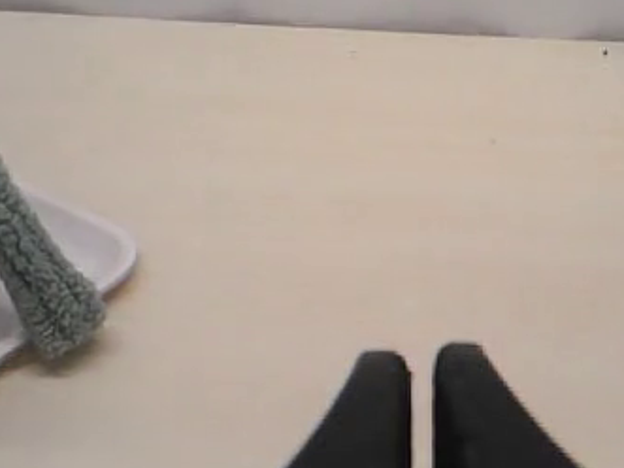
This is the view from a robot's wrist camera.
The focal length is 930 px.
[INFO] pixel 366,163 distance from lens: 20.9 inches
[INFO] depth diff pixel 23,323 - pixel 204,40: -11.0 inches
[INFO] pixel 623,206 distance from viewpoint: 19.5 inches
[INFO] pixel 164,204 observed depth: 19.5 inches
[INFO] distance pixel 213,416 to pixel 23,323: 3.4 inches
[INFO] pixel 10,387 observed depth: 15.3 inches
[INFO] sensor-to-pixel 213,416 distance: 14.7 inches
